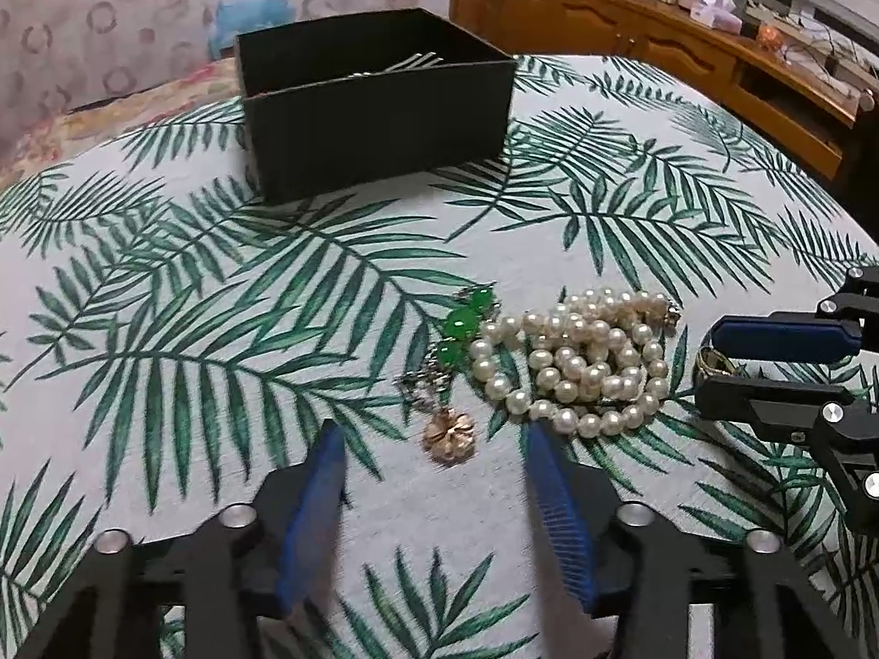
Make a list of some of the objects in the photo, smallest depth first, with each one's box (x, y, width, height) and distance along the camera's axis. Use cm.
1. pearl necklace: [467, 287, 214, 153], 14.6 cm
2. black box: [235, 9, 281, 195], 17.0 cm
3. wooden cabinet: [633, 18, 103, 81], 95.4 cm

